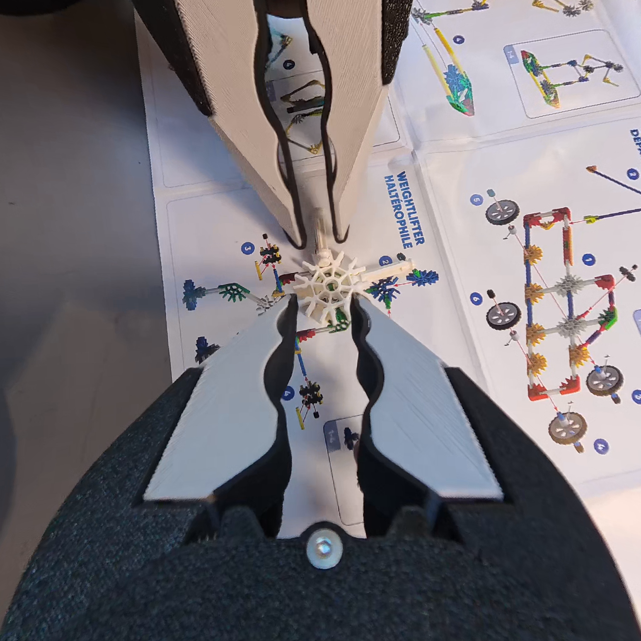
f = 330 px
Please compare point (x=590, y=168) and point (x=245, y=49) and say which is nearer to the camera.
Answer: Point (x=245, y=49).
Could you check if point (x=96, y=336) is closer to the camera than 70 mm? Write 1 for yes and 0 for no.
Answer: 0
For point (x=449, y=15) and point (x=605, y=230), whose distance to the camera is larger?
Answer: Point (x=449, y=15).
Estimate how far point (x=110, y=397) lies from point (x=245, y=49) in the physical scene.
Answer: About 154 mm.
